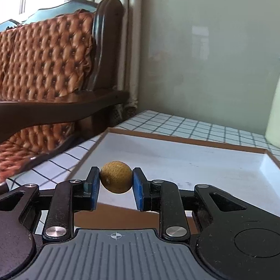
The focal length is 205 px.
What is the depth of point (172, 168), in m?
0.34
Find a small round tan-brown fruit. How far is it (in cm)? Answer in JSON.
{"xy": [115, 176], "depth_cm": 13.3}
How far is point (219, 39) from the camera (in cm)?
58.5
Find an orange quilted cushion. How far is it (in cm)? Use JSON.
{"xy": [20, 76], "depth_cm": 76.6}
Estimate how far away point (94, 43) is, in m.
0.63
